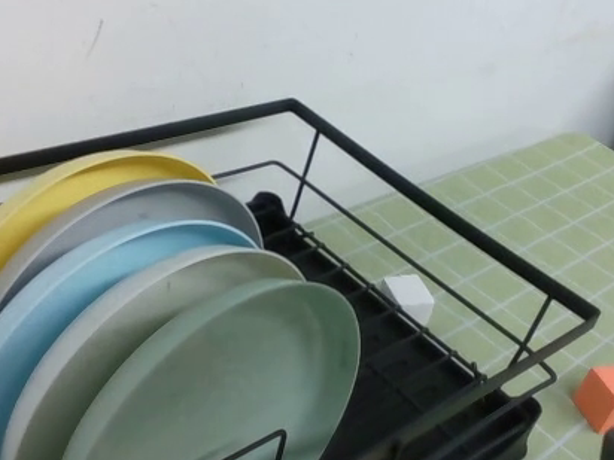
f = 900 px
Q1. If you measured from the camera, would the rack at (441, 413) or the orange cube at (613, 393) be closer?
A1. The rack.

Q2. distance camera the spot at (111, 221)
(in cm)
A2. 46 cm.

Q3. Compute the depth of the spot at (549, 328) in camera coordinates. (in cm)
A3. 79 cm.

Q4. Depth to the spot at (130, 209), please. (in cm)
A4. 47 cm.

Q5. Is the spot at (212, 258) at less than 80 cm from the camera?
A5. Yes.

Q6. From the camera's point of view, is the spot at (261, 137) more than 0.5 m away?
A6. Yes.

